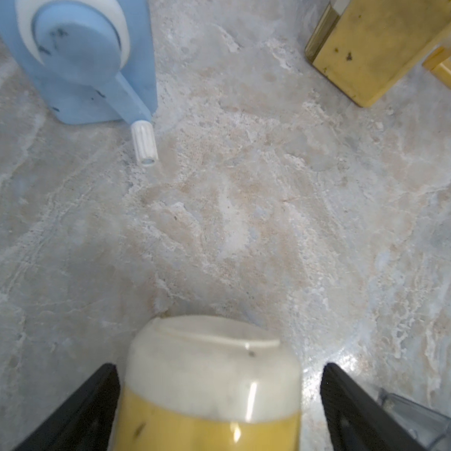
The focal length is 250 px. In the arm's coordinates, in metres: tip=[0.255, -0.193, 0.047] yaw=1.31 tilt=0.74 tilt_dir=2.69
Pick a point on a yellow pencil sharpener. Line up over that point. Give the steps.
Yellow pencil sharpener: pixel (372, 38)
Going straight down, the gripper lands at: (221, 372)
Gap right in the image ≈ 0.090 m
Gap up in the image ≈ 0.162 m
Image right, in the arm's axes = (cos(yaw), sin(yaw)) = (cos(1.31), sin(1.31)) = (0.258, 0.966)
Image up, in the arm's axes = (-sin(yaw), cos(yaw)) = (-0.966, 0.258)
Move = gap right · image right + gap up · image up = 0.090 · (0.258, 0.966) + 0.162 · (-0.966, 0.258) = (-0.133, 0.129) m
Goal = tip + move = (0.255, -0.193) + (-0.133, 0.129) = (0.122, -0.064) m
Distance to move = √((-0.133)² + 0.129²) = 0.185 m
Lined up before moving (within 0.02 m)? 0.185 ≥ 0.02, so no
